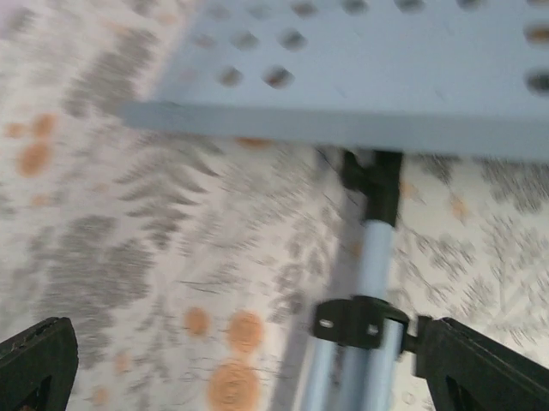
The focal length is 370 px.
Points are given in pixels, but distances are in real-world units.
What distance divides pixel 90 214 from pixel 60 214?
3.4cm

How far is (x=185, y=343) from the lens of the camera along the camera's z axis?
0.909 feet

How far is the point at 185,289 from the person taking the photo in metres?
0.293

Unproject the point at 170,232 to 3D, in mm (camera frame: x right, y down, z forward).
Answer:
(-90, 23, 313)

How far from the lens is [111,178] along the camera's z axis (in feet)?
1.124

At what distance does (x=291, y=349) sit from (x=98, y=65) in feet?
1.185

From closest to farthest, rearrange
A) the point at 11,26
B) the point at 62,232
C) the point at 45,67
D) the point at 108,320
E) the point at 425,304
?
the point at 425,304 < the point at 108,320 < the point at 62,232 < the point at 45,67 < the point at 11,26

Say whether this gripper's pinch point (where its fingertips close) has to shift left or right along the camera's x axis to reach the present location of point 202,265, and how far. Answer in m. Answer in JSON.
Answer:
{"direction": "left", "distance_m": 0.052}

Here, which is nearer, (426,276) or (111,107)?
(426,276)

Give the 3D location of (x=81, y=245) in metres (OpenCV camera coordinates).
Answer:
(-0.175, 0.036, 0.322)

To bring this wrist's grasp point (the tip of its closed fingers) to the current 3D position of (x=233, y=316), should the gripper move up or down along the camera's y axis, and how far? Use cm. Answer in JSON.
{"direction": "down", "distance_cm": 5.0}

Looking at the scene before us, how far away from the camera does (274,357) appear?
26.5 cm

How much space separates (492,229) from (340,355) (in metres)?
0.140

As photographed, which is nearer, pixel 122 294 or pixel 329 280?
pixel 329 280

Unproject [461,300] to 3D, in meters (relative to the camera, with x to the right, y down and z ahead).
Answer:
(0.126, 0.064, 0.260)

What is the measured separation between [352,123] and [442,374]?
0.181m

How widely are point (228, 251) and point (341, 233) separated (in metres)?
0.090

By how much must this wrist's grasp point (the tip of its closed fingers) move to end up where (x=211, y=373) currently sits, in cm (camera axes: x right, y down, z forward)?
(-4.0, 8.9, 17.2)

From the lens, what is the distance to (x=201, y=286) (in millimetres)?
292

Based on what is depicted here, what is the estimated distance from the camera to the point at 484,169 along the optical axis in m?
0.290

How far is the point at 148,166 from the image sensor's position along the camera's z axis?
340 millimetres

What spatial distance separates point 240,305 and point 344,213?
0.350ft

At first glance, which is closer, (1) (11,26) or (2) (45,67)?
(2) (45,67)

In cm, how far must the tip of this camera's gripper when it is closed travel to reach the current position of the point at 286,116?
18.8

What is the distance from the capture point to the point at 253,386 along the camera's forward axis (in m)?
0.260

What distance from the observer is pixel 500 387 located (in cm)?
7.0

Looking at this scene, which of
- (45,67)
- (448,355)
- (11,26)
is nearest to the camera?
(448,355)
